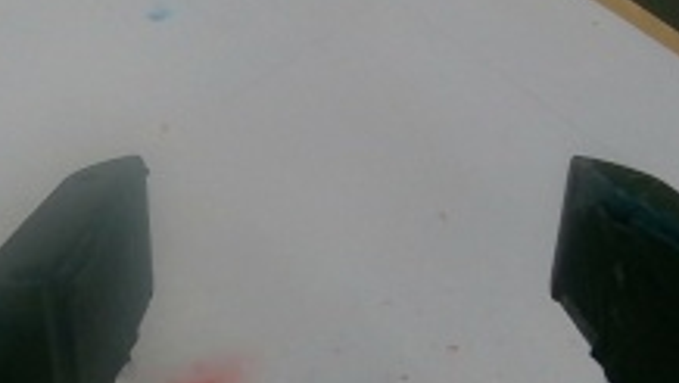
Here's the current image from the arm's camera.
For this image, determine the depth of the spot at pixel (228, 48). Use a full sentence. The camera is separated from the spot at pixel (228, 48) by 25.7 cm.
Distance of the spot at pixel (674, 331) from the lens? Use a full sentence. Along the camera's viewing axis, the spot at pixel (674, 331) is 7.7 cm out.
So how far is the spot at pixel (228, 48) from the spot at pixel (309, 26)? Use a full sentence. distance from the spot at pixel (228, 48) to the spot at pixel (309, 26) is roughly 4.6 cm
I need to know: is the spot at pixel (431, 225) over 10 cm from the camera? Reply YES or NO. YES.
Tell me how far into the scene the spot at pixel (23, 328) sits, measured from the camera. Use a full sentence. The z-distance from the camera to the spot at pixel (23, 328) is 6.6 cm.
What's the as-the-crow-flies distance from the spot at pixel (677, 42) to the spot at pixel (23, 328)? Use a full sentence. The straight-line distance between the spot at pixel (677, 42) and the spot at pixel (23, 328) is 50.4 cm.
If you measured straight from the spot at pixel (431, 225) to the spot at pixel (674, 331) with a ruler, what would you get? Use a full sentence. The spot at pixel (431, 225) and the spot at pixel (674, 331) sit about 16.2 cm from each other.
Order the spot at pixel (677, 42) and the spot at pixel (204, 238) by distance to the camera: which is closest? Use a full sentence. Between the spot at pixel (677, 42) and the spot at pixel (204, 238), the lens is nearest to the spot at pixel (204, 238).
